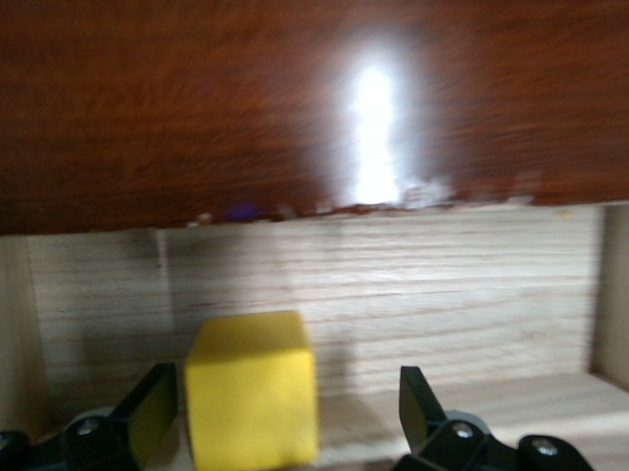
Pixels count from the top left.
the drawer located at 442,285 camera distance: 0.20 meters.
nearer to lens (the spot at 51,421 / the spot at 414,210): The spot at 414,210.
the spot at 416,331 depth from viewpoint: 0.21 meters.
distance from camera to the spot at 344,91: 0.10 meters.
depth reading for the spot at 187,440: 0.17 meters.
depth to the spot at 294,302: 0.19 meters.
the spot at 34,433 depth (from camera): 0.17 meters.
